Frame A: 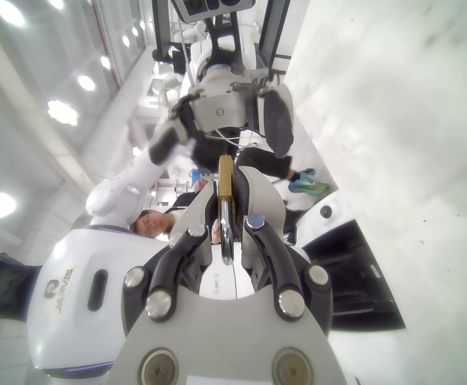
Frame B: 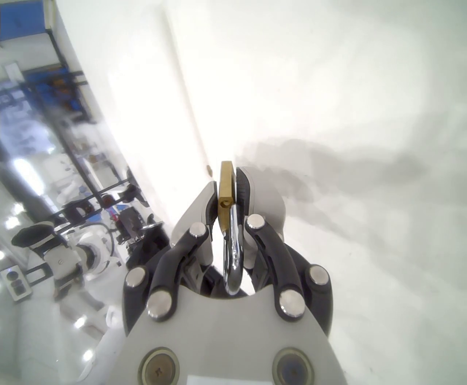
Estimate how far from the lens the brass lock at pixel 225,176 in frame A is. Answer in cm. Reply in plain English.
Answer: Maybe 11.6 cm.
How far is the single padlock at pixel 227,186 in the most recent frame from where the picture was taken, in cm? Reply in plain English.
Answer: 10.8 cm, roughly.
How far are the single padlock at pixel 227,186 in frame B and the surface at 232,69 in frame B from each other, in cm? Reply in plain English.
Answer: I'd say 7.3 cm.
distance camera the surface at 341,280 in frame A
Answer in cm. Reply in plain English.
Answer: The depth is 62.6 cm.
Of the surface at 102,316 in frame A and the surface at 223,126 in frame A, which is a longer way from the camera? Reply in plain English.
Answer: The surface at 102,316 in frame A, it's more distant.
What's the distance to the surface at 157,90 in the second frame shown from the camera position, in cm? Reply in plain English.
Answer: It's about 18.0 cm away.
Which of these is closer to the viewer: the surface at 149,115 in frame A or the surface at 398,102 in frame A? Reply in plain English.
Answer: The surface at 398,102 in frame A is closest.
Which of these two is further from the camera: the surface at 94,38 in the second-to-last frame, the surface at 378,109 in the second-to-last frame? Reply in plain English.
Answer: Farther: the surface at 94,38 in the second-to-last frame
